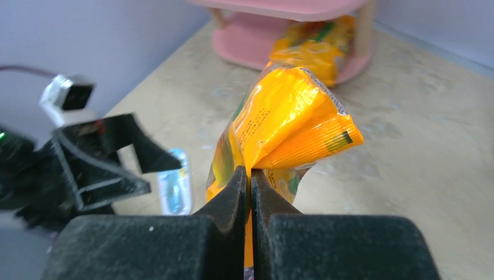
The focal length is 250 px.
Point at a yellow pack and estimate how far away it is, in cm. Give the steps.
Position in the image: (313, 46)
Edge pixels: (287, 27), (346, 54)
Apparent span = sqrt((346 - 287)^2 + (54 - 27)^2) = 65 px
Physical span: about 13.0 cm
Depth = focal length * physical span / apparent span = 250 * 13.0 / 65 = 50.0 cm
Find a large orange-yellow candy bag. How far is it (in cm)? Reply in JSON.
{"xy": [290, 128], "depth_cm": 11.8}
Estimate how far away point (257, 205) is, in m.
0.088
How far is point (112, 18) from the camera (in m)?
0.604
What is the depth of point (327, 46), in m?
0.455
